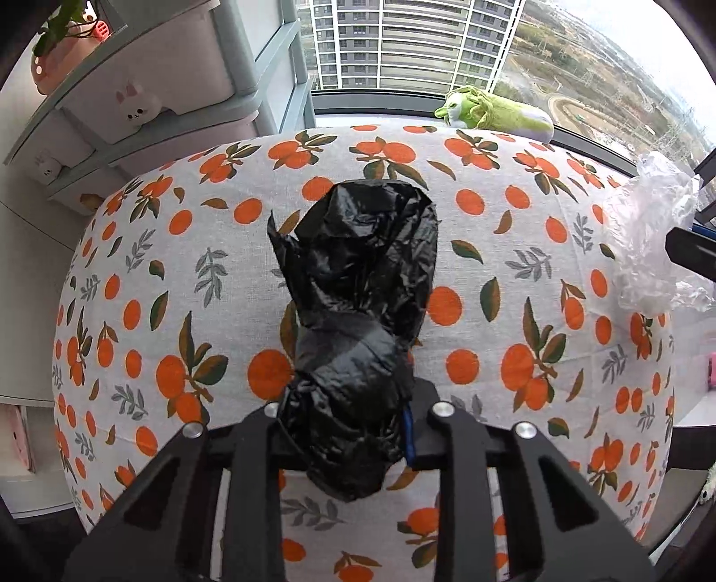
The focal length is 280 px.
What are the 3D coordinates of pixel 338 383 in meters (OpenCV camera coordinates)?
(-0.006, 0.026, 0.075)

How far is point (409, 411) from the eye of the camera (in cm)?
8.4

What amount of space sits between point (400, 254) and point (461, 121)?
807 millimetres

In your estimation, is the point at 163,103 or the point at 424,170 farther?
the point at 163,103

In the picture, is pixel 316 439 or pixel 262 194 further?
pixel 262 194

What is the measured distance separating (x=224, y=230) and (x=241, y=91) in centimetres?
24.9

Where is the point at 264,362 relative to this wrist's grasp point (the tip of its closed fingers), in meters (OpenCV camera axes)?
(-0.050, 0.004, 0.006)

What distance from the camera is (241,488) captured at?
0.048 metres

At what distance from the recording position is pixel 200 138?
300 mm

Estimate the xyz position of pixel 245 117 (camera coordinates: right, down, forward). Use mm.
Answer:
(-150, -226, 287)

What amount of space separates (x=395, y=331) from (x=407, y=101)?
967 millimetres

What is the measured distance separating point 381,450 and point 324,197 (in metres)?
0.098

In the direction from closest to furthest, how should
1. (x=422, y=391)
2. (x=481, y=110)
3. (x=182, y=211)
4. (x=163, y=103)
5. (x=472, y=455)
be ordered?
(x=472, y=455)
(x=422, y=391)
(x=182, y=211)
(x=163, y=103)
(x=481, y=110)

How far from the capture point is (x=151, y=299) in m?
0.147

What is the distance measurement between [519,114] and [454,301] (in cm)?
86.2

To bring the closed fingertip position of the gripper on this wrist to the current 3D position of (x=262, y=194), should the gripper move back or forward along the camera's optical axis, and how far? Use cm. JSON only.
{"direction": "forward", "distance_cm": 4.0}

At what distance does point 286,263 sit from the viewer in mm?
101

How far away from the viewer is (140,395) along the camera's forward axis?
0.127 m

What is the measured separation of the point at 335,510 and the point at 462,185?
0.218 metres

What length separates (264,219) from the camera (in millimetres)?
163

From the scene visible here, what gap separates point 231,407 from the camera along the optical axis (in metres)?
0.129

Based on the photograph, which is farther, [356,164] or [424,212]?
[356,164]

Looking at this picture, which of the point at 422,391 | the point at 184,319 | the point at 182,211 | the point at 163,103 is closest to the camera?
the point at 422,391

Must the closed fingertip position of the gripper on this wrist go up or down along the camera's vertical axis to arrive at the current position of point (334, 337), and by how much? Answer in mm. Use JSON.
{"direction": "up", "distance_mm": 20}

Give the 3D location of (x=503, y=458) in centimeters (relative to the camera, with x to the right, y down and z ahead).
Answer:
(4.5, 5.2, 6.5)

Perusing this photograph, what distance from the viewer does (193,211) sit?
0.553 feet

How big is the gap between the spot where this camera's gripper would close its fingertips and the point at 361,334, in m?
0.051
